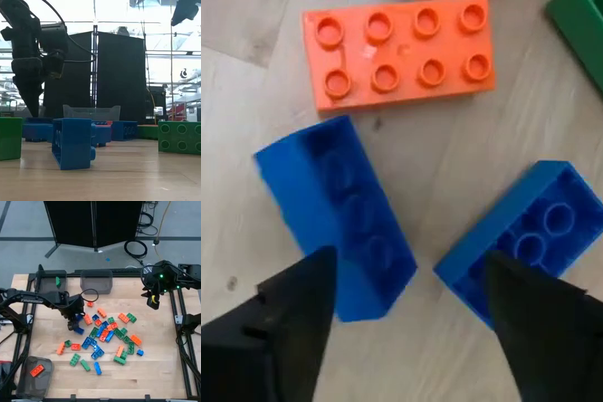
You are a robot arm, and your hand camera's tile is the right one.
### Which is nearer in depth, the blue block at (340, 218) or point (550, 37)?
The blue block at (340, 218)

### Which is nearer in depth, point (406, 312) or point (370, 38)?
Point (370, 38)

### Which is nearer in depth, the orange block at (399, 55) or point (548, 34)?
The orange block at (399, 55)

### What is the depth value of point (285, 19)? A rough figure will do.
5 inches

